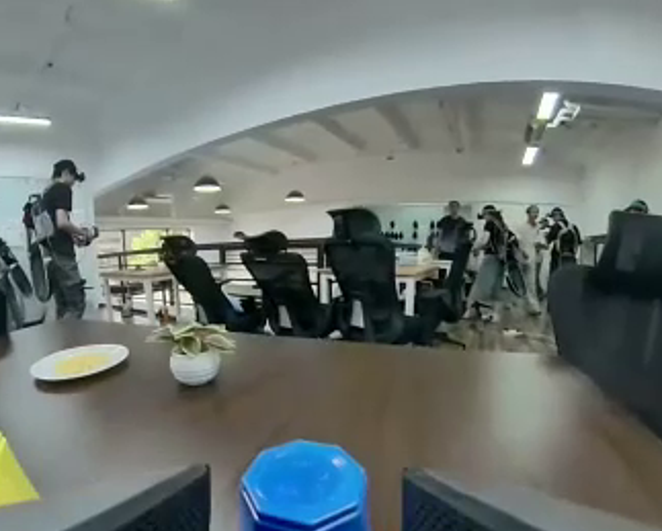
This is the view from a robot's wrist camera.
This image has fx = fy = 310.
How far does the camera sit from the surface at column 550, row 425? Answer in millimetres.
Around 257 mm
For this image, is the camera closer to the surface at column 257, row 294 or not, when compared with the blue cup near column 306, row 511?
No
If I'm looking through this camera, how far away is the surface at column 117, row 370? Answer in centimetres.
Around 37.0 cm
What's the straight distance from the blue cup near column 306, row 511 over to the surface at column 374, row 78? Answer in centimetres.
Around 281.2 cm
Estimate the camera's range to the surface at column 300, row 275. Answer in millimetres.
Around 1737 mm
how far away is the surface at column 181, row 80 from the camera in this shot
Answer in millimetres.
Around 3401 mm
